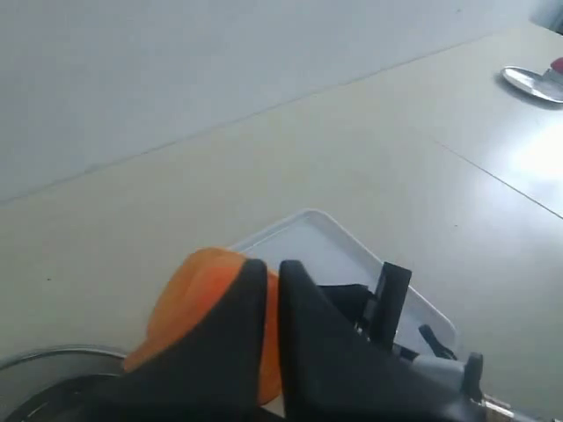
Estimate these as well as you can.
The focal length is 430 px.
the point at (71, 265) further than 30 inches from cam
True or false? -> False
the point at (540, 33) further than 100 inches from cam
True or false? -> False
the point at (356, 147) further than 15 inches from cam
True or false? -> True
